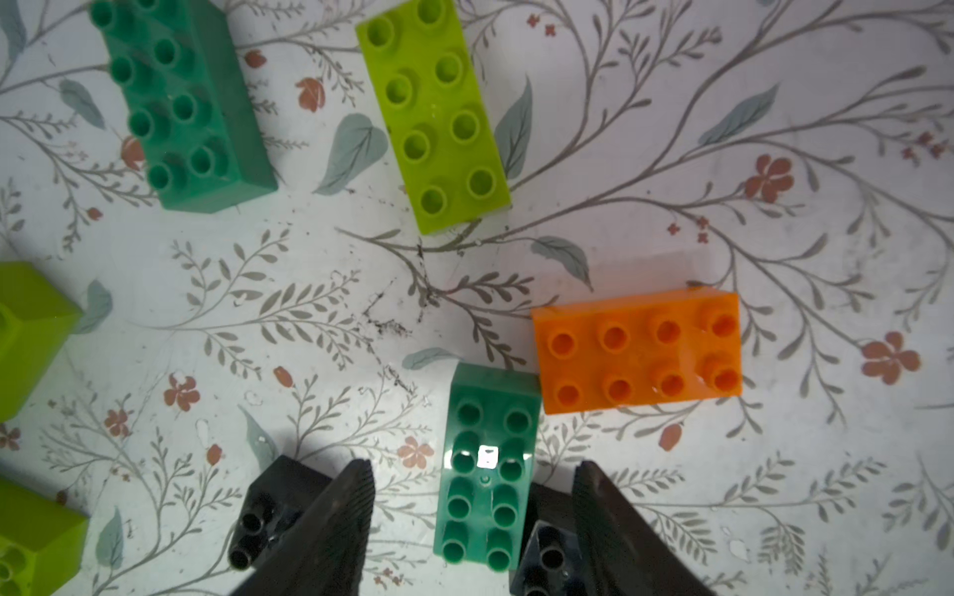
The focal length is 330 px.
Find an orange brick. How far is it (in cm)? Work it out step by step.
Pixel: (637, 350)
Edges: (539, 359), (740, 339)
Size in pixels = √((740 - 539)² + (359 - 339)²) = 202 px
Actual size ≈ 6.3 cm
Depth = focal length · actual size / size in pixels = 330 · 6.3 / 202 = 10.3 cm
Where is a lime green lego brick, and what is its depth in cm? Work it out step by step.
Pixel: (412, 42)
Edges: (387, 127), (480, 97)
Size in pixels = √((480 - 387)² + (127 - 97)²) = 98 px
Actual size ≈ 3.1 cm
Depth = focal length · actual size / size in pixels = 330 · 3.1 / 98 = 10.4 cm
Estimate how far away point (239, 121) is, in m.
0.119
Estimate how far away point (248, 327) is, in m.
0.140
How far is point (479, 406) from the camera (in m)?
0.112
